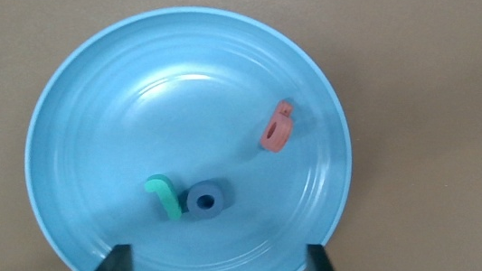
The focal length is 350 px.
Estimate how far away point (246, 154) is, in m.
0.23
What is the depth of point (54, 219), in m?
0.21
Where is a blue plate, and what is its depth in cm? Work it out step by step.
Pixel: (171, 93)
Edges: (49, 82), (329, 237)
Size in the image = √((329 - 49)² + (237 - 82)²) = 320 px
True size ≈ 19.4 cm
Depth = focal length × true size / size in the image = 350 × 19.4 / 320 = 21.2 cm
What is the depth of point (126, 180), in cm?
22.9
